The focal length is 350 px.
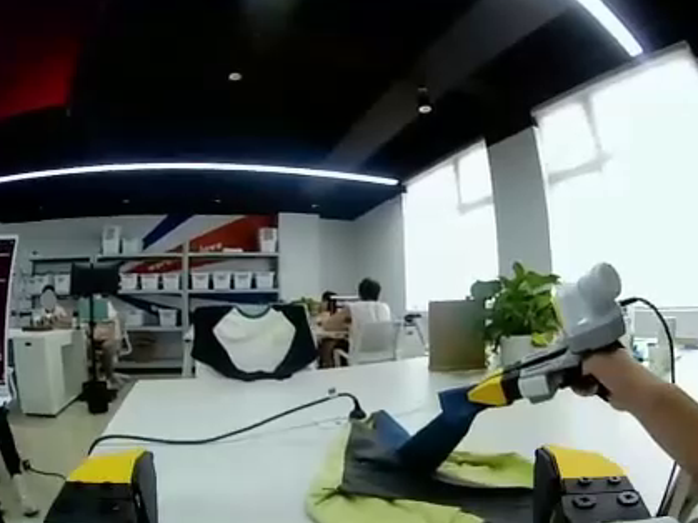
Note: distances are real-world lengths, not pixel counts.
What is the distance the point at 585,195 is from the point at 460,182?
166.2 centimetres

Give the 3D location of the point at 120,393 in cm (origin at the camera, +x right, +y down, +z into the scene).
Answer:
(-264.0, 144.6, 318.7)

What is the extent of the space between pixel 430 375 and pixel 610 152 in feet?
7.752

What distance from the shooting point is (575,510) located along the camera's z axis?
0.184ft

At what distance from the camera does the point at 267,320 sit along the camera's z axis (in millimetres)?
1340

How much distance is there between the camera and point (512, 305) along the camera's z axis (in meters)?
1.050

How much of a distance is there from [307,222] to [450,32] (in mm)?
4195

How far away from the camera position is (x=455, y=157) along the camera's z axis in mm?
3809

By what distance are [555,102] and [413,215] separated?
2541 millimetres

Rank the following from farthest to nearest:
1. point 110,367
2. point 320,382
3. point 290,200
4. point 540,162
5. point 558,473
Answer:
point 290,200, point 110,367, point 540,162, point 320,382, point 558,473

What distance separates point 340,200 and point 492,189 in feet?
9.218

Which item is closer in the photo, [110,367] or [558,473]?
[558,473]

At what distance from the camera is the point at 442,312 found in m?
1.198

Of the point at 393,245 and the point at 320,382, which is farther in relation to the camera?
the point at 393,245

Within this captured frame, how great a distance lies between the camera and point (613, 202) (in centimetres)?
207.9

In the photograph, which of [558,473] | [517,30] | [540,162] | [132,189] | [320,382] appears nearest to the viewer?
[558,473]

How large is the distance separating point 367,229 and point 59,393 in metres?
5.008

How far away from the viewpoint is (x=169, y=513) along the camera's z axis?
29.1 cm

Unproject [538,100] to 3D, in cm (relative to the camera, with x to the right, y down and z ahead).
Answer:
(170.6, -151.1, 261.4)

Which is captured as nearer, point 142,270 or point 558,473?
point 558,473

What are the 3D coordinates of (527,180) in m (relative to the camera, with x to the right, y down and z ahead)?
(1.614, -0.772, 2.852)

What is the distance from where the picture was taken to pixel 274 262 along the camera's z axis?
5469mm

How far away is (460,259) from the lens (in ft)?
12.490
